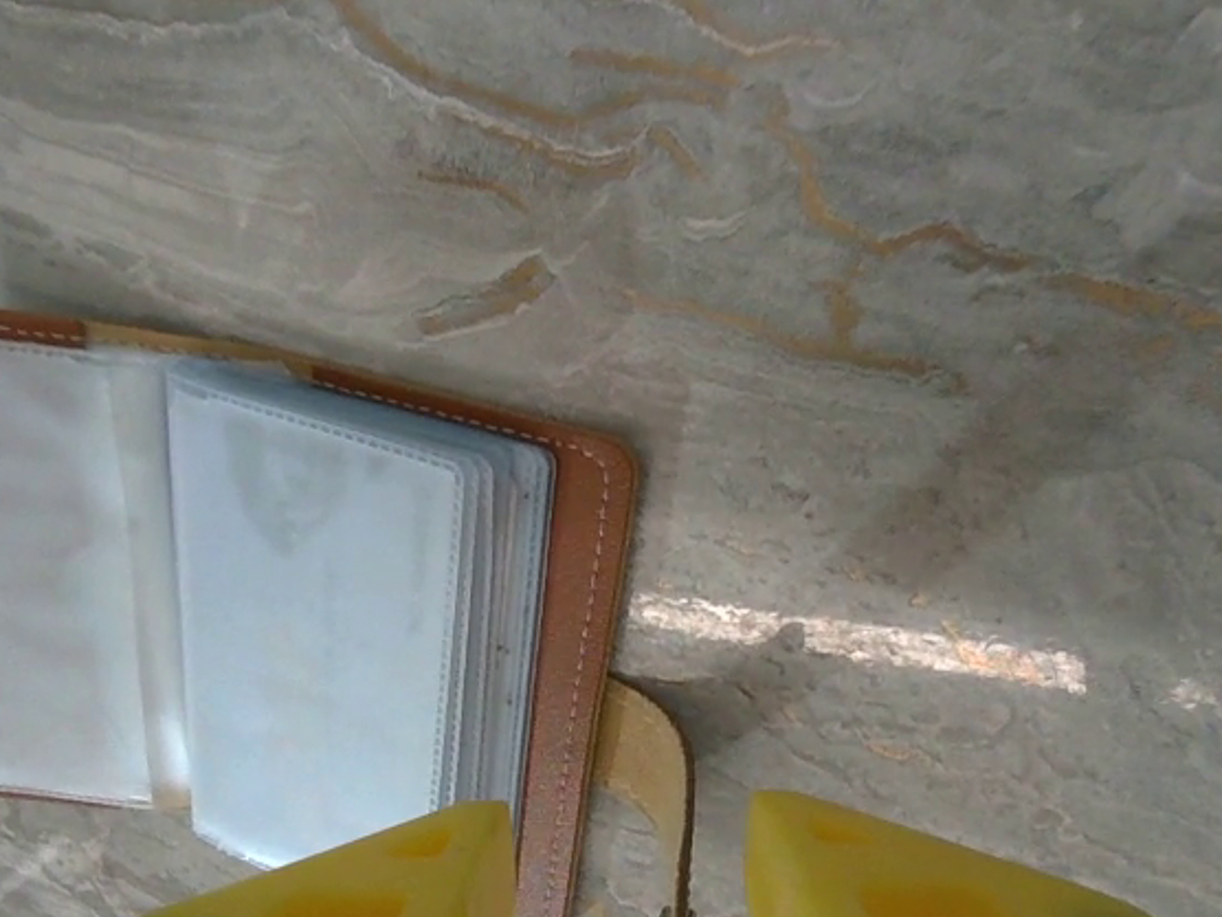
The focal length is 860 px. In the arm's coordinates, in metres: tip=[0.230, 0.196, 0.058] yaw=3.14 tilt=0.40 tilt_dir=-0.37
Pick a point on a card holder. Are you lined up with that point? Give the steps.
Card holder: pixel (574, 643)
Going straight down, the gripper lands at: (735, 654)
Gap right in the picture ~ -0.025 m
Gap up in the picture ~ 0.000 m
Picture right, in the arm's axes = (cos(yaw), sin(yaw)) = (cos(3.14), sin(3.14)) = (-1.000, 0.002)
Picture up, in the arm's axes = (-sin(yaw), cos(yaw)) = (-0.002, -1.000)
Move = gap right * picture right + gap up * picture up = -0.025 * (-1.000, 0.002) + 0.000 * (-0.002, -1.000) = (0.025, 0.000) m
Goal = tip + move = (0.230, 0.196) + (0.025, 0.000) = (0.255, 0.196) m
Length of the move = sqrt(0.025**2 + 0.000**2) = 0.025 m
Lined up (within 0.02 m)? 0.025 >= 0.02, so no
